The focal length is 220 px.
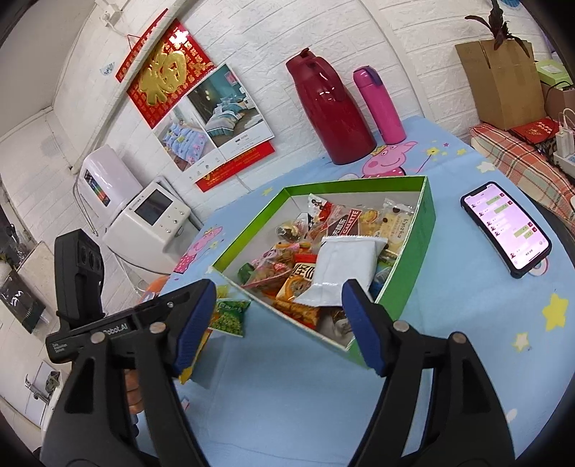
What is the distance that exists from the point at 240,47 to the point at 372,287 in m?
0.675

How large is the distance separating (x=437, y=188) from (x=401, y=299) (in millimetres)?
201

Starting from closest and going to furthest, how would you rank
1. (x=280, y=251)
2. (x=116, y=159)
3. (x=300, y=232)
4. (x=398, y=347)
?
(x=398, y=347) → (x=280, y=251) → (x=300, y=232) → (x=116, y=159)

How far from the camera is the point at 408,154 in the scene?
1.255ft

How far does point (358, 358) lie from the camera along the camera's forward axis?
14.3 centimetres

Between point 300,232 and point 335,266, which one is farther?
point 300,232

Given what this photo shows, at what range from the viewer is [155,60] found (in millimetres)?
514

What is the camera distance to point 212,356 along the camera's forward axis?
28.3 cm

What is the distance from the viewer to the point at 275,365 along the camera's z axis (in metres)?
0.222

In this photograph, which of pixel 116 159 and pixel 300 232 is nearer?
pixel 300 232

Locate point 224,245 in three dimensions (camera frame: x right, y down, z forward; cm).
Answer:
(-13.8, 5.1, 56.7)

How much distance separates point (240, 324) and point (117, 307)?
3.314ft

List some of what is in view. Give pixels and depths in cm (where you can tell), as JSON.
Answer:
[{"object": "dark red thermos jug", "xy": [331, 108], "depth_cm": 45.0}, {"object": "lit phone", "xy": [505, 228]}, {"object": "white appliance", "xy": [144, 219], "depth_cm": 72.0}, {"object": "green box", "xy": [419, 252], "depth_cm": 19.4}, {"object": "pink bottle", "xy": [381, 104], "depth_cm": 40.2}, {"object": "white packet", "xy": [340, 268], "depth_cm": 19.8}]

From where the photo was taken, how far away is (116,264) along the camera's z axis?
954 mm

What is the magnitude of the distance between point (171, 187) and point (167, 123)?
290 mm

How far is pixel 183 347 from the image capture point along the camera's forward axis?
6.7cm

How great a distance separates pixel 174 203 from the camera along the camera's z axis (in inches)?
33.29

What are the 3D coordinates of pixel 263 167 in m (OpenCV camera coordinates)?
(-0.047, -0.196, 0.727)
